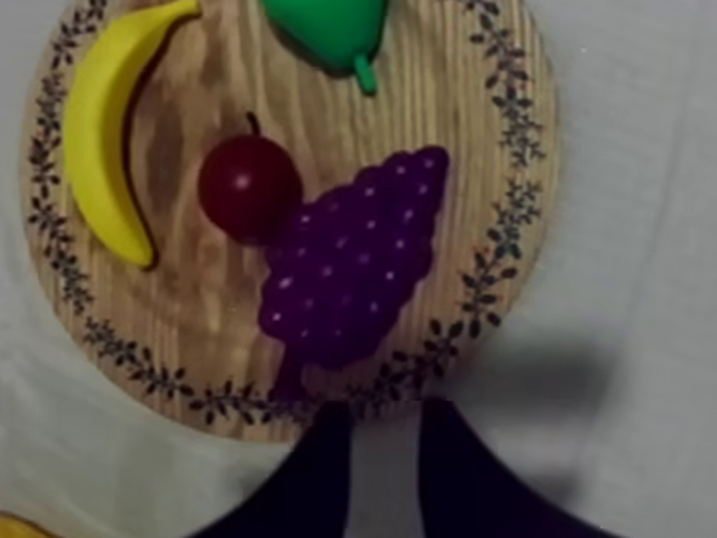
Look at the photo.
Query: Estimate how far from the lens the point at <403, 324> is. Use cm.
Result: 31.9
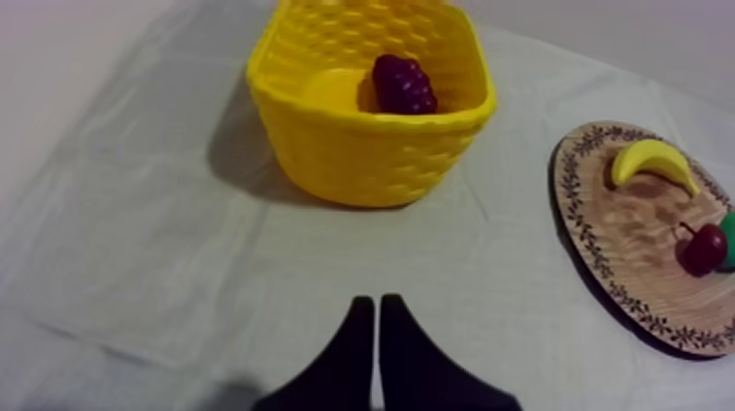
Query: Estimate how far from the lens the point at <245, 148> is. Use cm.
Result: 39.9
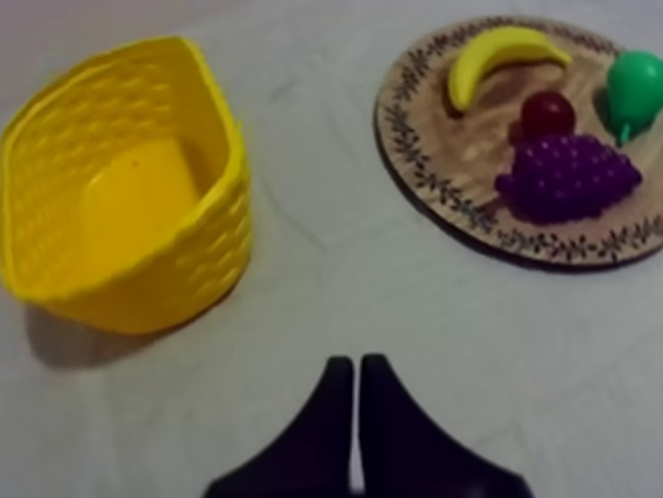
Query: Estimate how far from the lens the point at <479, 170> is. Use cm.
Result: 40.8
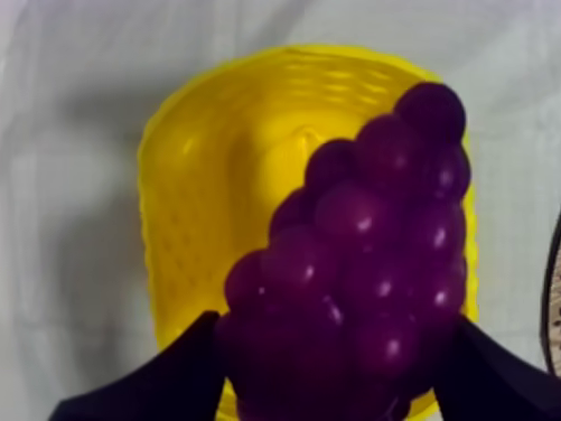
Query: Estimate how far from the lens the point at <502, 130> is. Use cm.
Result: 32.7
